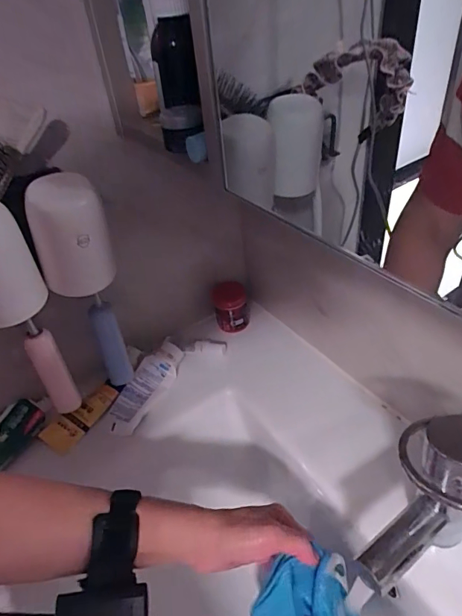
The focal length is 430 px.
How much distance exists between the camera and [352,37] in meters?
0.588

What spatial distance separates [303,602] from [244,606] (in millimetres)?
221

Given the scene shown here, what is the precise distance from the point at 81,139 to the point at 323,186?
1.342ft

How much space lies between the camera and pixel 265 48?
18.75 inches

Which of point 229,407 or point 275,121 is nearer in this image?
point 275,121

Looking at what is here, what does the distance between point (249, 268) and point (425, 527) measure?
1.360ft

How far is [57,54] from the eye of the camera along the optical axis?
395 millimetres

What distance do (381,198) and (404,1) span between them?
305 millimetres

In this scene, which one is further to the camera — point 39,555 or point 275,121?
point 275,121

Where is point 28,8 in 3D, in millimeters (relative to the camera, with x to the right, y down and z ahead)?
(-156, -230, 331)

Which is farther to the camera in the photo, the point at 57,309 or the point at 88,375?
the point at 88,375

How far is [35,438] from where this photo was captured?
0.549 metres

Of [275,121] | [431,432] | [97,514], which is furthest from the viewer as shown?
[275,121]

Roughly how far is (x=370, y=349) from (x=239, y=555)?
10.81 inches

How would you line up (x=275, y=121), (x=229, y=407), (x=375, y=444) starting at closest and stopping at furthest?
(x=275, y=121) < (x=375, y=444) < (x=229, y=407)

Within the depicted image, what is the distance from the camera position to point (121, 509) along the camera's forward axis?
1.164 feet

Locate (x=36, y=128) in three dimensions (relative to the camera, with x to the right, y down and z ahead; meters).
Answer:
(-0.190, -0.176, 0.421)

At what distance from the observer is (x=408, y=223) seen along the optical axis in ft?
1.691

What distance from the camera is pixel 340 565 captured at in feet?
1.161

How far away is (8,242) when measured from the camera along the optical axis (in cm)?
33.0

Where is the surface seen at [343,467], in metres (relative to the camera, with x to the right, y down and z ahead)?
(0.127, 0.179, 0.482)

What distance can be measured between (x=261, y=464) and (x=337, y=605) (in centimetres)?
26.0

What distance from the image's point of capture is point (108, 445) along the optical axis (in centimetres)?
54.2
